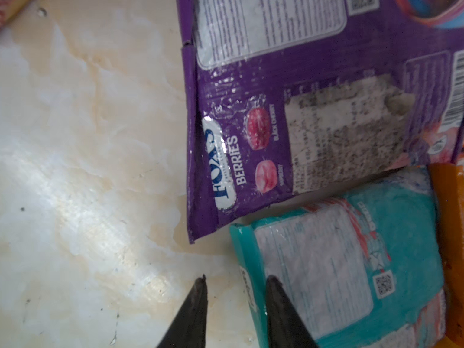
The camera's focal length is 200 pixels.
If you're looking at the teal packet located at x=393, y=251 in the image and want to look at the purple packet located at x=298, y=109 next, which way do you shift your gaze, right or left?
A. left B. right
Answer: A.
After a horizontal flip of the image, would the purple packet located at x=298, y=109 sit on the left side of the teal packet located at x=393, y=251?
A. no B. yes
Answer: A.
